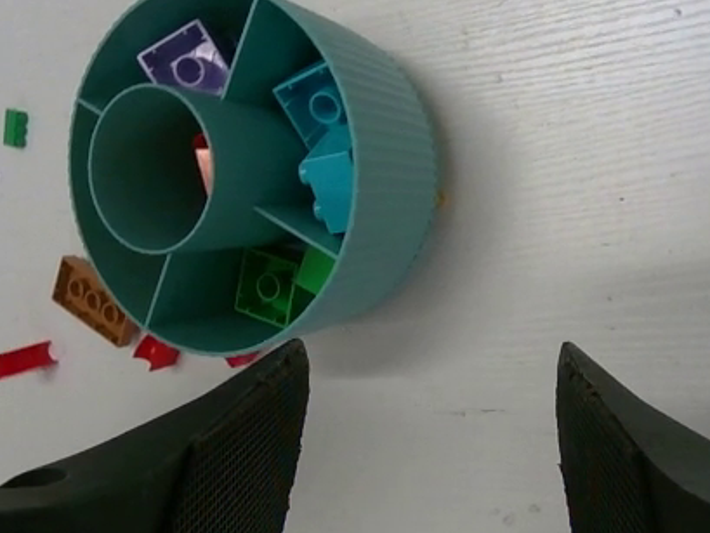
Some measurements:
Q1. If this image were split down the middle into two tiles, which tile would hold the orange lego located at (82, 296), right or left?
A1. Left

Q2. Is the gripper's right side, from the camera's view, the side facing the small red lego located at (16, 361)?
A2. No

